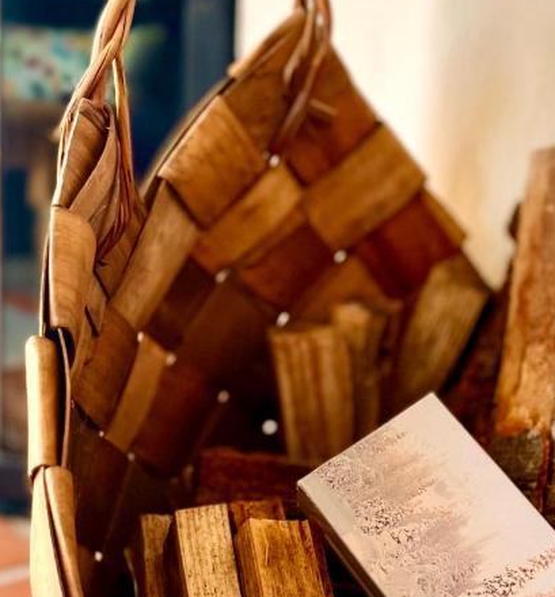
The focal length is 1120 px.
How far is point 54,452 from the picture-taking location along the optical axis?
456 mm

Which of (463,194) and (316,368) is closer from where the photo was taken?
(316,368)

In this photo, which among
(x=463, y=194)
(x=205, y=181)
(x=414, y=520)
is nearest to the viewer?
(x=414, y=520)

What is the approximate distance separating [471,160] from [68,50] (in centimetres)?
33

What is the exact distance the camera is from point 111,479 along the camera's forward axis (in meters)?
0.61

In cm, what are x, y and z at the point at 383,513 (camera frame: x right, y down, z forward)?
(5, 10, 49)

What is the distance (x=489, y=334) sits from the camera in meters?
0.66

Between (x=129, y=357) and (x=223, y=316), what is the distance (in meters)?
0.09

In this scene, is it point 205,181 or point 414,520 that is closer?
point 414,520

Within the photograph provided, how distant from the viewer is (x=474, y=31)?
2.46 ft

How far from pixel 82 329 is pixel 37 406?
0.19 feet

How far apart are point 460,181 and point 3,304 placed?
1.28 feet

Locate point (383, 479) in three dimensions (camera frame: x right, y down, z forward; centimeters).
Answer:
(5, 8, 50)

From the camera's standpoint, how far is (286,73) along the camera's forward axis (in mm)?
674

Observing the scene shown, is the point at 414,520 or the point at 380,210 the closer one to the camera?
the point at 414,520

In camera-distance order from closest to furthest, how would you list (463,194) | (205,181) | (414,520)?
(414,520) < (205,181) < (463,194)

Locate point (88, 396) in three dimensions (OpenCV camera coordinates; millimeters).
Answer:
(-93, 49, 562)

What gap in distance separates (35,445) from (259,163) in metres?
0.27

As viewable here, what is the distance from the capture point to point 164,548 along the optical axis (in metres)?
0.53

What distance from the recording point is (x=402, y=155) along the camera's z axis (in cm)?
71

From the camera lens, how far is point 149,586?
0.53 m

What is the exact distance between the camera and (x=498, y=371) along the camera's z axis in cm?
64

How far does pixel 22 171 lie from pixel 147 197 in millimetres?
341
